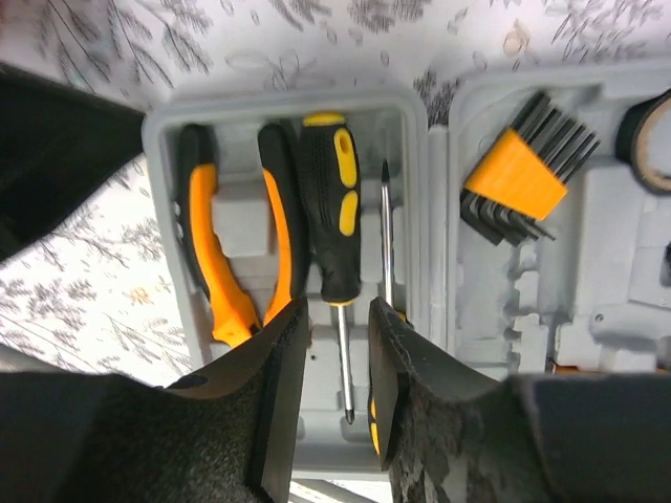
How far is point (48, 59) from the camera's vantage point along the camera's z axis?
0.628 feet

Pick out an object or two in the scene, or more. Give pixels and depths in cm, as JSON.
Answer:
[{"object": "black-and-yellow ribbed-handled screwdriver", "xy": [329, 210], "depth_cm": 17.0}, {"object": "thinner screwdriver shaft", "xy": [386, 231], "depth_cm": 18.1}, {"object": "orange holder", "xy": [514, 173], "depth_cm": 17.0}]

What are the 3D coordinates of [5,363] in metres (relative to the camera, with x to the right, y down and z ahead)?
(-0.211, 0.068, 0.257)

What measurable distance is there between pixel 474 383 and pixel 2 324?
0.288 meters

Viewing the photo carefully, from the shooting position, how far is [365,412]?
8.67 inches

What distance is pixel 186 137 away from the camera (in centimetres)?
17.7

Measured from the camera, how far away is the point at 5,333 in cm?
24.9

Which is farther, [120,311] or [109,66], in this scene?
[120,311]

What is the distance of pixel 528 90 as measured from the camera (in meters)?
0.168

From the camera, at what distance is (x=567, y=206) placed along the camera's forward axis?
17.4 centimetres

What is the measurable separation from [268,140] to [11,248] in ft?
0.326

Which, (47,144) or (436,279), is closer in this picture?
(47,144)

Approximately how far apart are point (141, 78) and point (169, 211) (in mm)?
64

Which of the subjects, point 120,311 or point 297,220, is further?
point 120,311

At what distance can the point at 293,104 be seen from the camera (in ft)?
0.541

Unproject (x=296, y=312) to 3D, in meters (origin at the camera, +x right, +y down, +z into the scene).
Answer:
(-0.013, 0.017, 0.125)

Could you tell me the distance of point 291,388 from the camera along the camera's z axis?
0.348 ft

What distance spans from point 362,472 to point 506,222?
15.4cm
